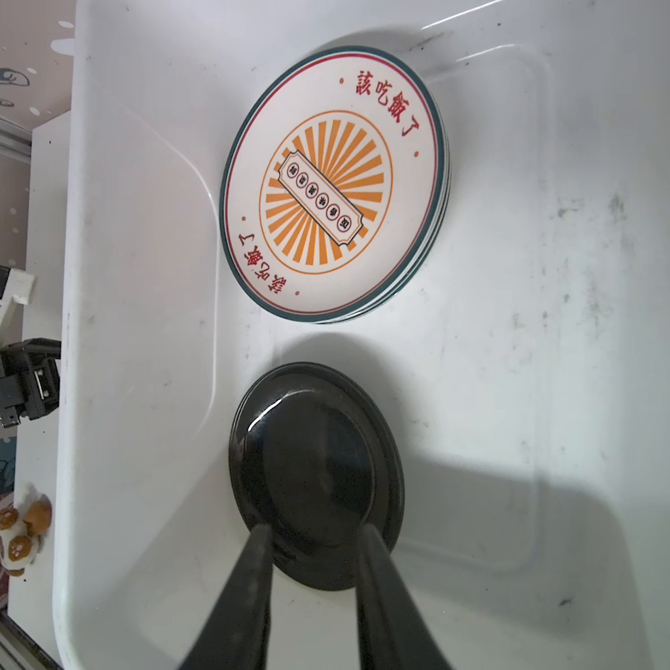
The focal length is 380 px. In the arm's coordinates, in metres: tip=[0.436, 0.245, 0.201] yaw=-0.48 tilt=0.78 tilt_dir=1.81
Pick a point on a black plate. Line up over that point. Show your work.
Black plate: pixel (316, 478)
Where the gripper would land: (462, 434)
Error right in the image ≈ -0.104 m
Error up in the image ≈ -0.038 m
Image right, in the arm's axes = (cos(yaw), sin(yaw)) = (cos(-0.48), sin(-0.48)) = (0.887, -0.462)
Image up, in the arm's axes = (-sin(yaw), cos(yaw)) = (0.462, 0.887)
Move = error right × image right + error up × image up = -0.104 × (0.887, -0.462) + (-0.038) × (0.462, 0.887) = (-0.110, 0.014) m
Goal = tip + move = (0.436, 0.245) + (-0.110, 0.014) = (0.326, 0.259) m
Distance to move = √((-0.110)² + 0.014²) = 0.111 m
Lined up before the move (within 0.02 m)? 0.111 ≥ 0.02, so no
